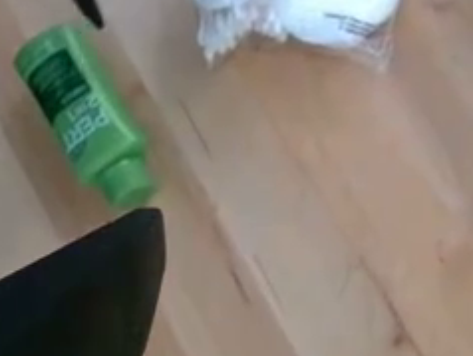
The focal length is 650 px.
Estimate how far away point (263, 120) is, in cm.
31.6
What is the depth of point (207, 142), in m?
0.317
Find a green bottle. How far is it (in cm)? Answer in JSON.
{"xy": [54, 62], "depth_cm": 31.2}
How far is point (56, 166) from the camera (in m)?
0.328
